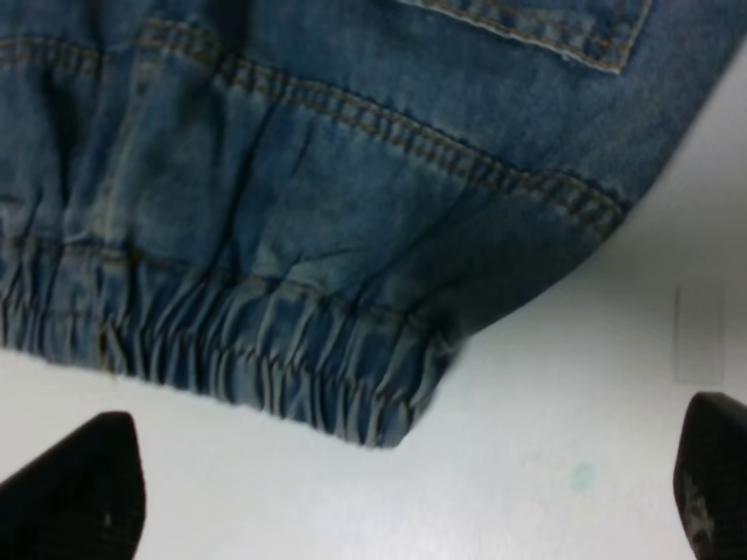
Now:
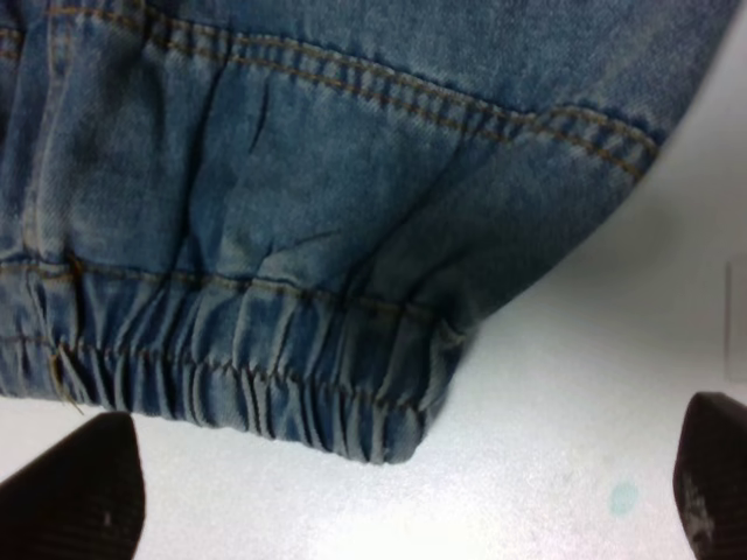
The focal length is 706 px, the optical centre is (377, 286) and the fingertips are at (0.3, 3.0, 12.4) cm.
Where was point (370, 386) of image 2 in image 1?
[371, 381]
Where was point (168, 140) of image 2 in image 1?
[224, 158]
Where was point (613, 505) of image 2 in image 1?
[574, 483]
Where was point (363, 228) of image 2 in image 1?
[379, 249]
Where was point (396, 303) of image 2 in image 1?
[400, 314]
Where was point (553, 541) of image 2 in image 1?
[522, 513]
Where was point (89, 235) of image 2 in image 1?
[149, 229]
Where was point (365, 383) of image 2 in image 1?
[367, 378]
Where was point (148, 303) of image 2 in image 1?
[190, 293]
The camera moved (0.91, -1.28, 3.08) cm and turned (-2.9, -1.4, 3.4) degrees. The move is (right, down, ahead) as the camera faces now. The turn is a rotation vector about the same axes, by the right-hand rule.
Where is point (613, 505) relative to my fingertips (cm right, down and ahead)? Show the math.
In image 1: (574, 483)
Lens distortion: small
With the camera's turn undone = (574, 483) rotated by (2.9, 1.4, -3.4) degrees = (600, 434)
Shift in y = 434 - 505 = -71 px
Pixels from centre = 434 - 286 = 148 px
Depth = (focal length × move down - pixels from centre × move ahead) / shift = (706 × (-1.28) - 148 × 3.08) / (-71) = (-903.68 - 455.84) / (-71) = -1359.52 / (-71) = 19.1 cm
Right of the camera = (x - centre x) × depth / focal length = (613 - 377) × 19.1 / 706 = 6.4 cm
Down from the camera = (y - centre y) × depth / focal length = (505 - 286) × 19.1 / 706 = 5.9 cm
From the fingertips = (right, down, depth) - fingertips = (6.4, 5.9, 19.1) - (0.3, 3.0, 12.4) = (6.1, 2.9, 6.7) cm
Between the fingers? no
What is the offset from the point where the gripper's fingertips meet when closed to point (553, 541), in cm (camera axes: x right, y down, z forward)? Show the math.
In image 1: (522, 513)
Lens distortion: small
With the camera's turn undone = (522, 513) rotated by (2.9, 1.4, -3.4) degrees = (550, 466)
Shift in y = 466 - 541 = -75 px
Pixels from centre = 466 - 286 = 180 px
Depth = (focal length × move down - pixels from centre × move ahead) / shift = (706 × (-1.28) - 180 × 3.08) / (-75) = (-903.68 - 554.4) / (-75) = -1458.08 / (-75) = 19.4 cm
Right of the camera = (x - centre x) × depth / focal length = (553 - 377) × 19.4 / 706 = 4.8 cm
Down from the camera = (y - centre y) × depth / focal length = (541 - 286) × 19.4 / 706 = 7.0 cm
From the fingertips = (right, down, depth) - fingertips = (4.8, 7.0, 19.4) - (0.3, 3.0, 12.4) = (4.5, 4.0, 7.0) cm
Between the fingers? no
